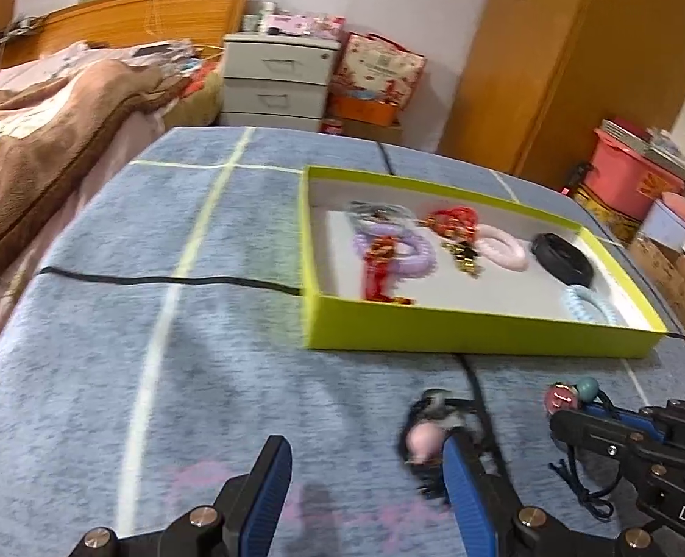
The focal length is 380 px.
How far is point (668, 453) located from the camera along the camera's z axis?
0.310 ft

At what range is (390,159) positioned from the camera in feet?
1.32

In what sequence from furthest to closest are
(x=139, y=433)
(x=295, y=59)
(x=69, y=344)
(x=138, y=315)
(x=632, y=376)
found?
(x=295, y=59) → (x=632, y=376) → (x=138, y=315) → (x=69, y=344) → (x=139, y=433)

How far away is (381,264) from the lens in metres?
0.22

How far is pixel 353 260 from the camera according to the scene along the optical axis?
0.24 metres

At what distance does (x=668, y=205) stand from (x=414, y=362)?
1.11m

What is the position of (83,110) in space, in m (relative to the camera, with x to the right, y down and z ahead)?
(-0.520, -0.369, 0.573)

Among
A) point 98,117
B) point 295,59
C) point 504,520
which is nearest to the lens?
point 504,520

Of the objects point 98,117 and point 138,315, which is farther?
point 98,117

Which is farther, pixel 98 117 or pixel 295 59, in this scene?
pixel 295 59

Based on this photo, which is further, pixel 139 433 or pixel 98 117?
pixel 98 117

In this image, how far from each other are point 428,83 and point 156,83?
121.4 centimetres

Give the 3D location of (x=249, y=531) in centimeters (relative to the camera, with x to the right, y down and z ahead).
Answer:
(-2.1, 5.4, 6.6)

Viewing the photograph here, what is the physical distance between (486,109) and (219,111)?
996 mm

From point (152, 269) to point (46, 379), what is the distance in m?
0.09

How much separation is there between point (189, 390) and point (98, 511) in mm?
66

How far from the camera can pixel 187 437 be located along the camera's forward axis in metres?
0.13

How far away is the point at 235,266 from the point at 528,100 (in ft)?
3.82

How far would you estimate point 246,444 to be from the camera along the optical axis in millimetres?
133

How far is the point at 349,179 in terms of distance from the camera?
0.921 feet

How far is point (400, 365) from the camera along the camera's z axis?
0.587 ft

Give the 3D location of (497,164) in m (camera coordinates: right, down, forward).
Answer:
(0.525, -0.417, 1.190)

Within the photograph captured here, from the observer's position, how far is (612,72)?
0.81m
